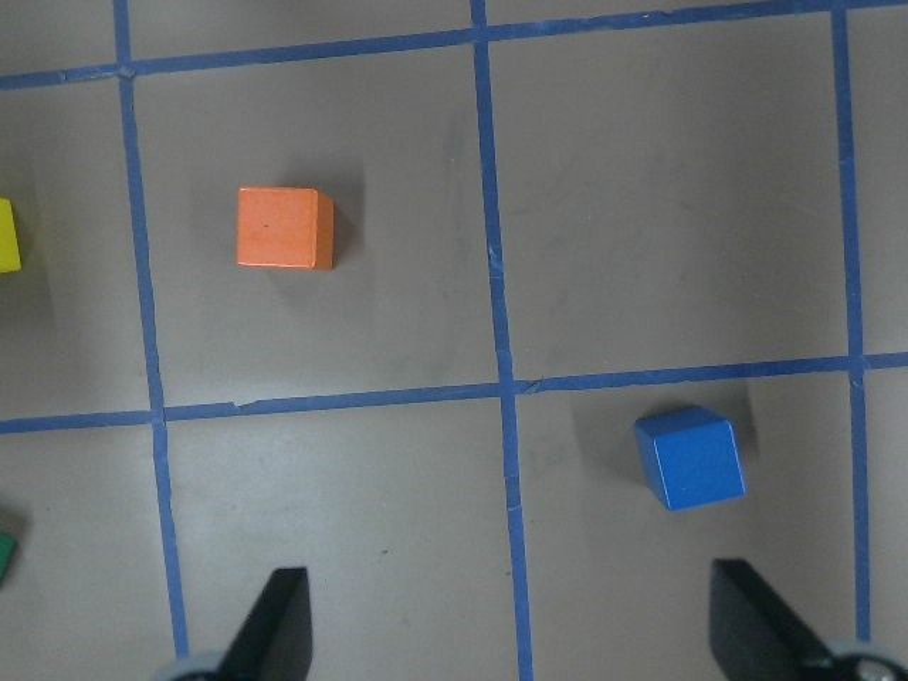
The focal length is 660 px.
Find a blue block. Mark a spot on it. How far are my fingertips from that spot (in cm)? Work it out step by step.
Where the fingertips would meet: at (506, 582), depth ≈ 16.0 cm
Blue block: at (688, 450), depth ≈ 40.4 cm
Forward = object depth − fingertip depth = 40.4 − 16.0 = 24.4 cm
Right of the fingertips ≈ 12.9 cm
Down from the fingertips ≈ 1.0 cm
Distance = √(forward² + right² + down²) = √(24.4² + 12.9² + 1.0²) = 27.6 cm
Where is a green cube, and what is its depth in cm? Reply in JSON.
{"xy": [7, 545], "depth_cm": 46.6}
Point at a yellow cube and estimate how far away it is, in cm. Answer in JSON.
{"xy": [10, 263], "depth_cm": 44.5}
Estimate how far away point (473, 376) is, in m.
0.46
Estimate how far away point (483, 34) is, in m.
0.44
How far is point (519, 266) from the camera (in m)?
0.45
